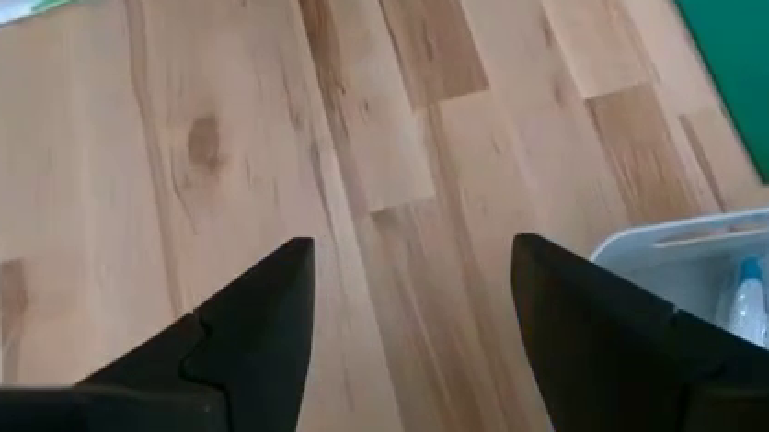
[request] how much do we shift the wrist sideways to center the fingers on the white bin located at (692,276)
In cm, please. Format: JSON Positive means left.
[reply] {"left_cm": -13.8}
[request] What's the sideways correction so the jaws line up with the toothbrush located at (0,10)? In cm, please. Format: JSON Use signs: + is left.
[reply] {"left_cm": 22.4}
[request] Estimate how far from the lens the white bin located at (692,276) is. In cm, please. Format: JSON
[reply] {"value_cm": 27.0}
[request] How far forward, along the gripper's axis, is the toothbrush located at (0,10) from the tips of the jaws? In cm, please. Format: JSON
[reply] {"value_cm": 25.4}
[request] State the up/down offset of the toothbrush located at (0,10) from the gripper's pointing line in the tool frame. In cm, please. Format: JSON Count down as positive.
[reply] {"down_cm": -1.4}
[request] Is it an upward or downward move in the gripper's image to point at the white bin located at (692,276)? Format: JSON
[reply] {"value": "down"}
